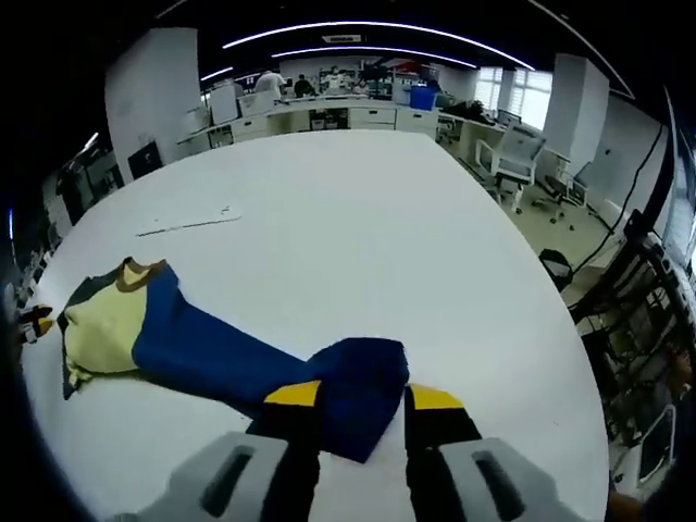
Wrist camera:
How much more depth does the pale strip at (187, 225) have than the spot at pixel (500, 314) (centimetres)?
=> Approximately 11.3 cm.
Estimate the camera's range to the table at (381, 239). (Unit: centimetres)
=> Roughly 27.7 cm from the viewpoint.
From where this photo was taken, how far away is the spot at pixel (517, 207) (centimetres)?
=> Its depth is about 191.5 cm.
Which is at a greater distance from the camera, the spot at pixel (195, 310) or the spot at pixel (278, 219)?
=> The spot at pixel (278, 219) is farther.
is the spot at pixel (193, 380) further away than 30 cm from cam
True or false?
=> False.
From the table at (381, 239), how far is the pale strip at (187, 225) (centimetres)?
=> roughly 33.5 cm
